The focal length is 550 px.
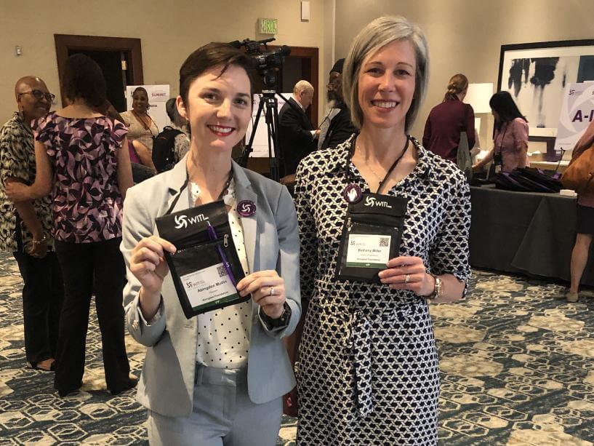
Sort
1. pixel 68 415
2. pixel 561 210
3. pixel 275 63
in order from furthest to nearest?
1. pixel 561 210
2. pixel 275 63
3. pixel 68 415

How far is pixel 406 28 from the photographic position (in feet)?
4.14

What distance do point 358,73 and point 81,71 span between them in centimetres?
169

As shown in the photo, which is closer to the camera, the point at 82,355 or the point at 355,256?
the point at 355,256

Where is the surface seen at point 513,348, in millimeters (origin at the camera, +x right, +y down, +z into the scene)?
(1347, 777, 3395)

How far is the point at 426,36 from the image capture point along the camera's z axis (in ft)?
4.25

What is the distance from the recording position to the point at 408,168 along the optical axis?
4.41ft

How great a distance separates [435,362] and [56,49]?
748 cm

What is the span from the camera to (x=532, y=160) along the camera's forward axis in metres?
6.62

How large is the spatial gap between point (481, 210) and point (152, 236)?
4310mm

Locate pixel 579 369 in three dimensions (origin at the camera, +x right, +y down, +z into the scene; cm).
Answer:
(160, 83, 309)

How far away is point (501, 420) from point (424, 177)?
5.82 feet

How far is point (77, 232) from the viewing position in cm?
252

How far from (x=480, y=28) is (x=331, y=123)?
527cm

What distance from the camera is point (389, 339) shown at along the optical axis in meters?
1.29

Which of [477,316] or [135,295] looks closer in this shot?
[135,295]

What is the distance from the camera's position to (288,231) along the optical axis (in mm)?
1216

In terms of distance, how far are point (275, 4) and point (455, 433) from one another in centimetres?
799

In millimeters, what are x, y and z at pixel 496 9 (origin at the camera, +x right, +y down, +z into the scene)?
(2510, -2684, 6855)

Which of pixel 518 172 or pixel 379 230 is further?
pixel 518 172

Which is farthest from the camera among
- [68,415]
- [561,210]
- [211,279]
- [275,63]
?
[561,210]

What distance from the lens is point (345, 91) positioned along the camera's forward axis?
4.54 ft

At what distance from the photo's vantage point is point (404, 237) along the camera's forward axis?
1.27 meters
